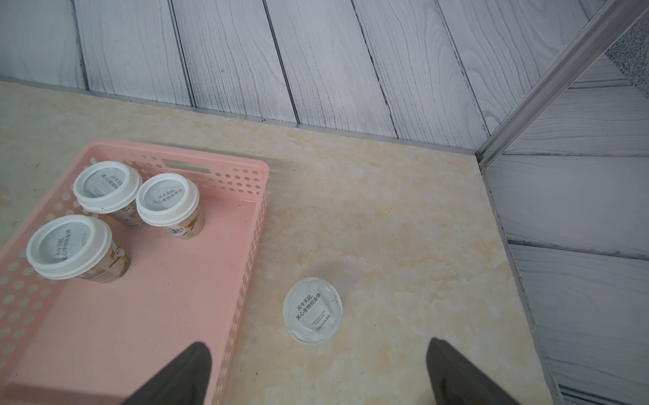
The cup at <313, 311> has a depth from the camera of 26.9 centimetres.
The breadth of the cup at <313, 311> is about 7.1 centimetres.
